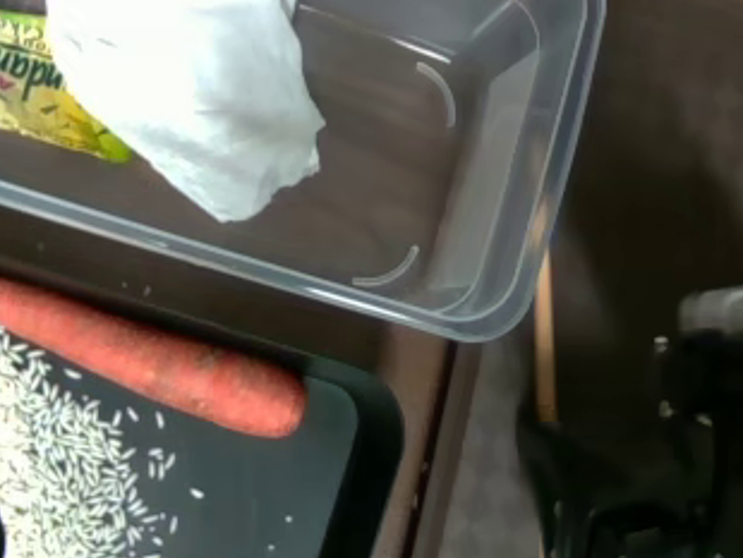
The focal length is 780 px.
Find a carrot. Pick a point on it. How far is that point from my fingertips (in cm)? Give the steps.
Where the fingertips would meet: pixel (364, 516), depth ≈ 9.5 cm
Carrot: pixel (183, 372), depth ≈ 28.3 cm
Forward = object depth - fingertip depth = 28.3 - 9.5 = 18.8 cm
Right of the fingertips ≈ -6.8 cm
Down from the fingertips ≈ 1.4 cm
Straight-line distance = √(forward² + right² + down²) = √(18.8² + (-6.8)² + 1.4²) = 20.0 cm
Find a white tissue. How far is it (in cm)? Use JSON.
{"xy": [171, 39], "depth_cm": 29.1}
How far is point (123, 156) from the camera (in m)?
0.300
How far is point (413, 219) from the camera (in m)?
0.332
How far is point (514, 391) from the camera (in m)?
0.328
